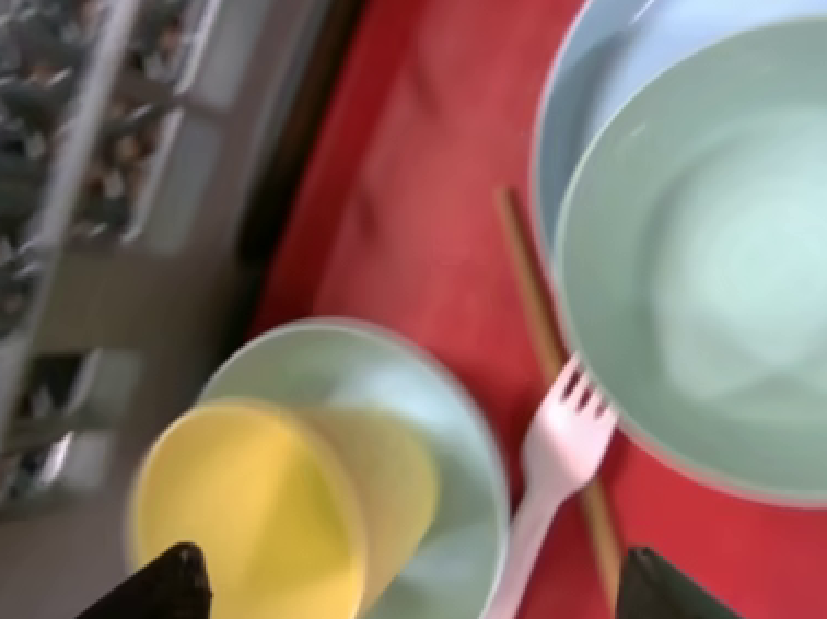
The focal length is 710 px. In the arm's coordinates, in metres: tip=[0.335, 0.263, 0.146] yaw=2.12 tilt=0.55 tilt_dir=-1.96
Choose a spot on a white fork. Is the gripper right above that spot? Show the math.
White fork: pixel (576, 421)
Where the gripper would land: (566, 429)
Error right in the image ≈ 0.003 m
Error up in the image ≈ 0.003 m
Image right, in the arm's axes = (cos(yaw), sin(yaw)) = (cos(2.12), sin(2.12)) = (-0.522, 0.853)
Image up, in the arm's axes = (-sin(yaw), cos(yaw)) = (-0.853, -0.522)
Move = error right * image right + error up * image up = 0.003 * (-0.522, 0.853) + 0.003 * (-0.853, -0.522) = (-0.004, 0.001) m
Goal = tip + move = (0.335, 0.263) + (-0.004, 0.001) = (0.331, 0.264) m
Distance to move = sqrt((-0.004)^2 + 0.001^2) = 0.004 m
Lined up (within 0.02 m)? 0.004 < 0.02, so yes
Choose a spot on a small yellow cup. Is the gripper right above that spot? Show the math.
Small yellow cup: pixel (239, 482)
Where the gripper would land: (566, 429)
Error right in the image ≈ -0.082 m
Error up in the image ≈ -0.011 m
Image right, in the arm's axes = (cos(yaw), sin(yaw)) = (cos(2.12), sin(2.12)) = (-0.522, 0.853)
Image up, in the arm's axes = (-sin(yaw), cos(yaw)) = (-0.853, -0.522)
Move = error right * image right + error up * image up = -0.082 * (-0.522, 0.853) + (-0.011) * (-0.853, -0.522) = (0.052, -0.064) m
Goal = tip + move = (0.335, 0.263) + (0.052, -0.064) = (0.387, 0.199) m
Distance to move = sqrt(0.052^2 + (-0.064)^2) = 0.082 m
Lined up (within 0.02 m)? 0.082 >= 0.02, so no
